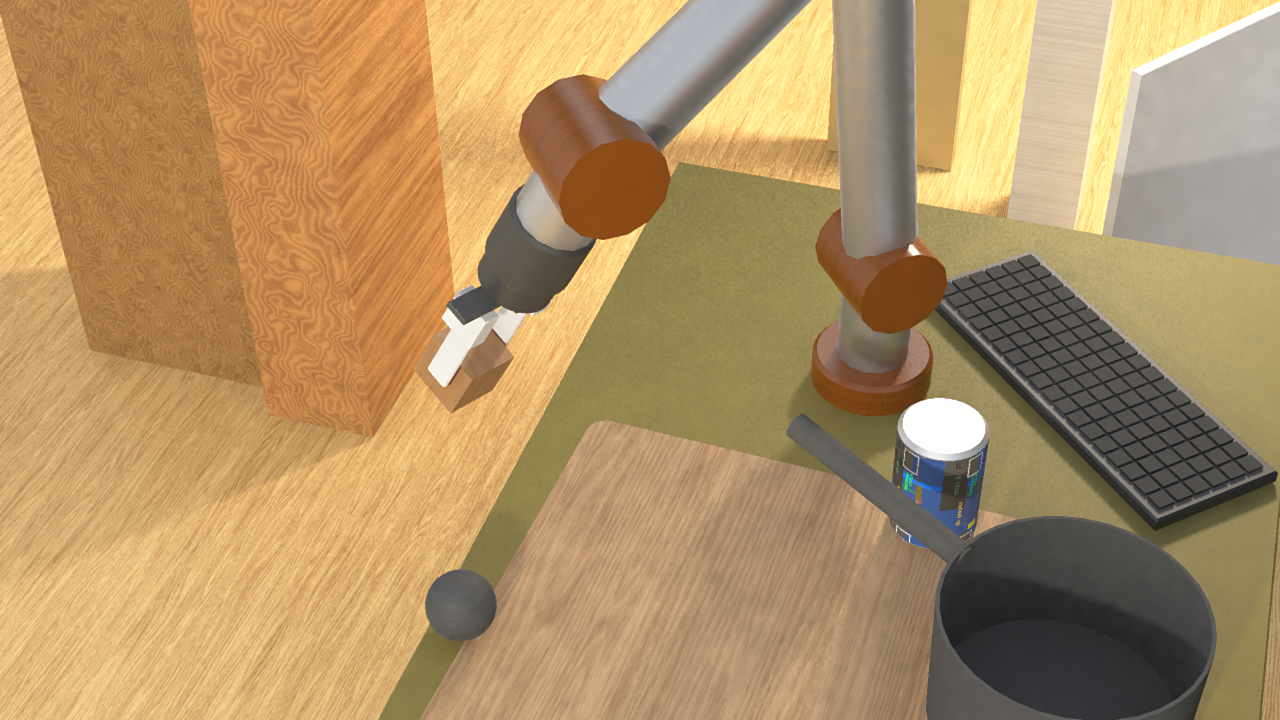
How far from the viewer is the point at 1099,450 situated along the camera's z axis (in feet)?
5.35

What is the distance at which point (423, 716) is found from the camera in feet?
4.71

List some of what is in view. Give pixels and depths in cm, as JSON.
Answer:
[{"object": "pot", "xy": [1047, 613], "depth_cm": 149.3}, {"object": "can", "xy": [941, 463], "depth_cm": 149.4}]

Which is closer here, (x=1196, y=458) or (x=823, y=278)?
(x=1196, y=458)

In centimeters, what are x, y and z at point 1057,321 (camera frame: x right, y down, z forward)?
(39.3, -3.6, 176.3)

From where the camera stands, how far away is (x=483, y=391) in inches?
61.02

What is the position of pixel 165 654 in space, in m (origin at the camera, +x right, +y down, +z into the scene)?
(-0.612, 0.380, 2.419)

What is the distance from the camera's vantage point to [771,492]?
1617 millimetres

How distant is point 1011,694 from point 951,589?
0.10m

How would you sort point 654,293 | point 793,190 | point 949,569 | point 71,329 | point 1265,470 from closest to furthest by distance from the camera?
point 949,569 → point 1265,470 → point 654,293 → point 793,190 → point 71,329

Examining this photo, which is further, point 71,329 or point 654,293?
point 71,329

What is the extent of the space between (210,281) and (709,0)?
1.52 m

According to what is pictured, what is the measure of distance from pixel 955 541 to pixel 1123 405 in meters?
0.34

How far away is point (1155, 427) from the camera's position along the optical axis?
1649mm

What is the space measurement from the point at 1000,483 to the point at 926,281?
18.7 cm

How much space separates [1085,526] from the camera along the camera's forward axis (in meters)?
1.43

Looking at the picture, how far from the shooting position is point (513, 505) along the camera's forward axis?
1610 millimetres

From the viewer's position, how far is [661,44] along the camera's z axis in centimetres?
133.8
